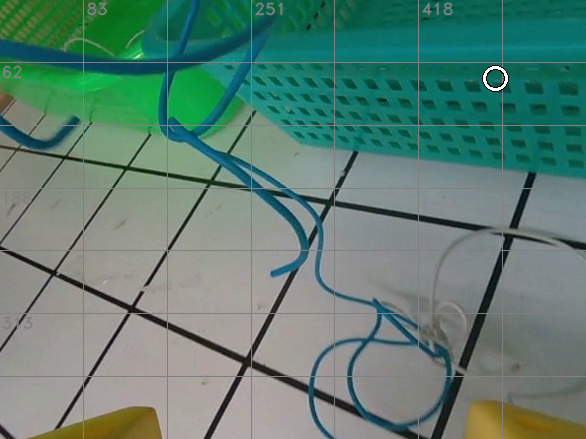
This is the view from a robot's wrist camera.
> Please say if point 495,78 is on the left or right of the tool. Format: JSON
{"value": "right"}
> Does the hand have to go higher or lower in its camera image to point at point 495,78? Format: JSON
{"value": "up"}
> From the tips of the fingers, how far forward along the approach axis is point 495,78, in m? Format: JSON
{"value_m": 0.105}
